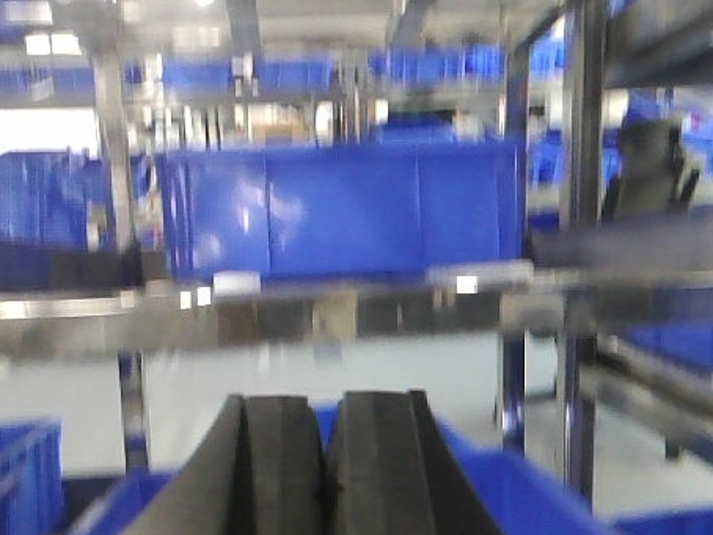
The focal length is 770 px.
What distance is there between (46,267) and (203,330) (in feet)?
1.116

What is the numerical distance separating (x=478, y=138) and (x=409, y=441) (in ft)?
2.796

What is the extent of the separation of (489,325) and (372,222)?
1.314 feet

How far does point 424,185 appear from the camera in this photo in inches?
37.97

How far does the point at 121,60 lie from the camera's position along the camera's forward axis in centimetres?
115.2

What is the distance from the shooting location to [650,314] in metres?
0.595

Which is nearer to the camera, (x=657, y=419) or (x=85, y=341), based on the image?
(x=85, y=341)

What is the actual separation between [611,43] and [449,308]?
2.371ft

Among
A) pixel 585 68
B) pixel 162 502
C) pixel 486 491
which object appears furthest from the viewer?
pixel 585 68

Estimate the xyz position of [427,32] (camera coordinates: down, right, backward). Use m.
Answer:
(-0.312, 0.094, -1.029)

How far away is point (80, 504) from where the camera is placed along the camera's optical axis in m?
1.313

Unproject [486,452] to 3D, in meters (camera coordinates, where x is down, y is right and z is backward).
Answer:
(0.220, 0.153, -0.940)

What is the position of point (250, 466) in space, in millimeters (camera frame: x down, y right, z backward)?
(25, -13, -97)

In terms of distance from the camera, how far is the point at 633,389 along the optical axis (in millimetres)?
1119

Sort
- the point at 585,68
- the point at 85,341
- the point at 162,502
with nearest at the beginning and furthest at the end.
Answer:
the point at 162,502 < the point at 85,341 < the point at 585,68

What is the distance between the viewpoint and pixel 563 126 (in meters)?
1.178

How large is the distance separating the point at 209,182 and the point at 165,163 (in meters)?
0.058

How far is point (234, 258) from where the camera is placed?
95.6 centimetres

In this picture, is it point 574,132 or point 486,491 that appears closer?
point 486,491

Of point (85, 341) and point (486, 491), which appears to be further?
point (486, 491)

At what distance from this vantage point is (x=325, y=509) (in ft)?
0.301

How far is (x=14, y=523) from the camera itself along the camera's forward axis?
1081 mm

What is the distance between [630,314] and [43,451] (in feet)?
3.120
